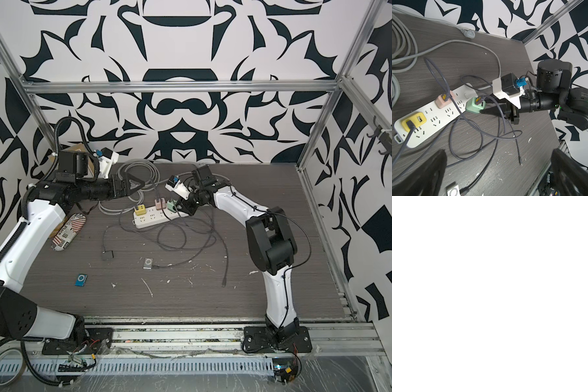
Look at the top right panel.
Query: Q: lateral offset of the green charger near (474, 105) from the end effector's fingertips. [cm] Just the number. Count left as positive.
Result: 5.9
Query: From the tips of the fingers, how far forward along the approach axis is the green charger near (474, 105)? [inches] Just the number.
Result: 7.0
